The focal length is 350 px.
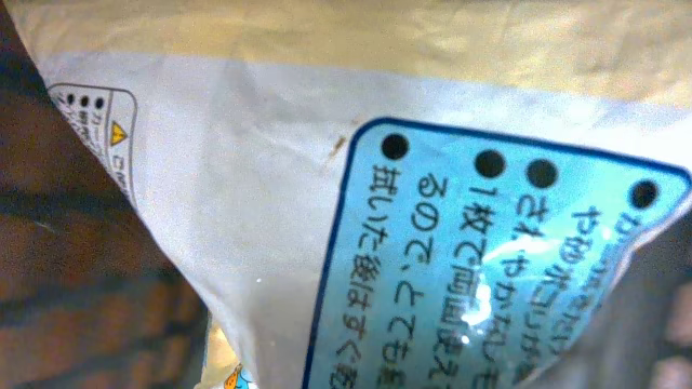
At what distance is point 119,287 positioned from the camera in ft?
0.490

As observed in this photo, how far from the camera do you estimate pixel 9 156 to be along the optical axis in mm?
101

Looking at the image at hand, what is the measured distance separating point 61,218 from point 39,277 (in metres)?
0.021

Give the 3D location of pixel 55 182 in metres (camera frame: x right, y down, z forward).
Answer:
(-0.096, -0.004, 0.115)

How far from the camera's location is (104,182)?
0.130 m

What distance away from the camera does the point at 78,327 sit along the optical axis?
13.6 cm

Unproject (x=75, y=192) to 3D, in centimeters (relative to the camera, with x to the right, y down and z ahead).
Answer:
(-9.5, -0.1, 12.2)

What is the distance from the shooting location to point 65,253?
0.124 m

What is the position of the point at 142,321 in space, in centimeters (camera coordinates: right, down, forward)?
(-9.7, 6.0, 16.4)

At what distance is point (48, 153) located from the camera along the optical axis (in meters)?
0.110

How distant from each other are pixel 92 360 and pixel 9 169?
8.8 centimetres

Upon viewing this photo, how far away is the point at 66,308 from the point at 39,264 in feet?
0.075

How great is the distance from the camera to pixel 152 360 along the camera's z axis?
176 millimetres

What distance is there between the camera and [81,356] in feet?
0.460

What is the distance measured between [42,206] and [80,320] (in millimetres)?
51

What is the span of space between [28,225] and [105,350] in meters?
0.070

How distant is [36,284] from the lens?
117mm
